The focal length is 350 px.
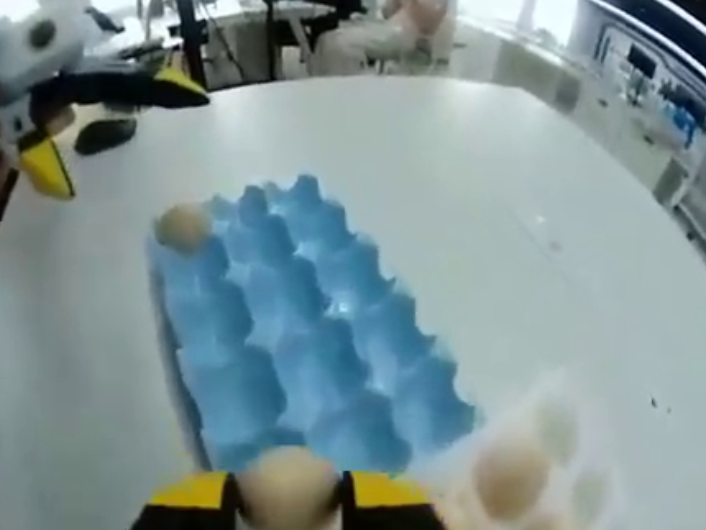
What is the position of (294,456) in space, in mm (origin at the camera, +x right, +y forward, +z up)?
(-18, 103, -65)

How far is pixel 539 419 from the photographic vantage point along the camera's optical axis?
0.17m

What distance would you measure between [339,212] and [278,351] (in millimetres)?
130

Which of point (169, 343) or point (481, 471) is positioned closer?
point (481, 471)

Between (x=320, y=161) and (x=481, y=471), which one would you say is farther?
(x=320, y=161)

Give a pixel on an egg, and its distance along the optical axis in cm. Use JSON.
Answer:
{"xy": [289, 493], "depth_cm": 8.4}

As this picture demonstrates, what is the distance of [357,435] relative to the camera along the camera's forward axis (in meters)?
0.16

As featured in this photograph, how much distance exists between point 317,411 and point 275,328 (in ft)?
0.17

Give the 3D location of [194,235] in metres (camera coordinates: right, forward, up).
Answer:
(-0.109, 0.222, 0.023)

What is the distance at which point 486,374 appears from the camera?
0.23m

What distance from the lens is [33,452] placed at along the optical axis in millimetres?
128

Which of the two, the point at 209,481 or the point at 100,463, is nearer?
the point at 209,481

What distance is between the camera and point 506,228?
13.43 inches

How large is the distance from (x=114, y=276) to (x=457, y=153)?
1.386 ft

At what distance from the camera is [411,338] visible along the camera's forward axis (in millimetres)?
208

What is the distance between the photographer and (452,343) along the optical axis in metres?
0.24

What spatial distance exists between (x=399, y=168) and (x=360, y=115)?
5.66 inches

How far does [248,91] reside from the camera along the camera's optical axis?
1.683 feet
